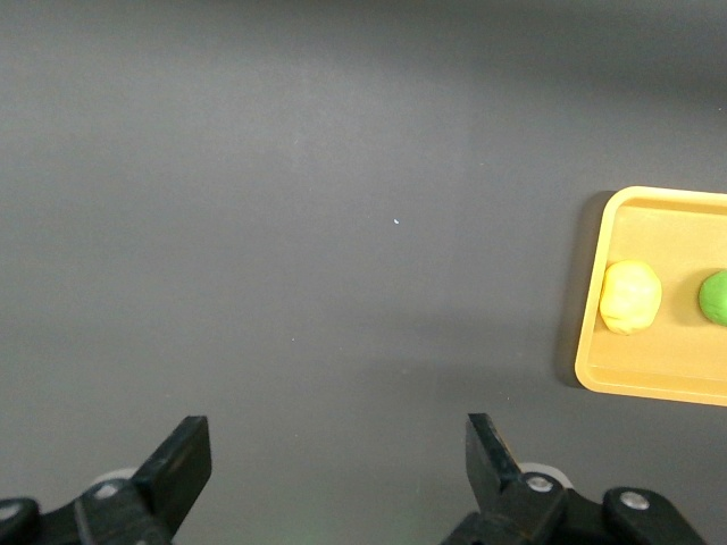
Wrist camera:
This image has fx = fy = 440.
[request] Locate the tray and estimate the distance from the camera (centimeters).
[reply] (648, 382), 56.8 cm
[request] Let me know the depth of the spot at (710, 25).
[reply] 51.0 cm
[request] Can you tell how far the potato located at (631, 296) is from the camera?
[reply] 52.2 cm
